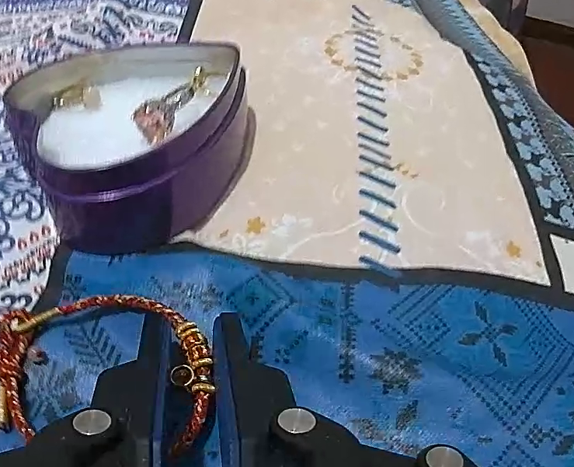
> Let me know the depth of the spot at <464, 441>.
In this image, the depth of the spot at <464, 441> is roughly 4.1 in.
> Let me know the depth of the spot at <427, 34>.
In this image, the depth of the spot at <427, 34> is roughly 10.8 in.
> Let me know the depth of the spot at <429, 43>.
In this image, the depth of the spot at <429, 43> is roughly 10.3 in.
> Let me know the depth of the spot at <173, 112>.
In this image, the depth of the spot at <173, 112> is roughly 6.7 in.
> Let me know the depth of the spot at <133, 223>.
In this image, the depth of the spot at <133, 223> is roughly 5.6 in.
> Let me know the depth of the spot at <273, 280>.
In this image, the depth of the spot at <273, 280> is roughly 5.5 in.
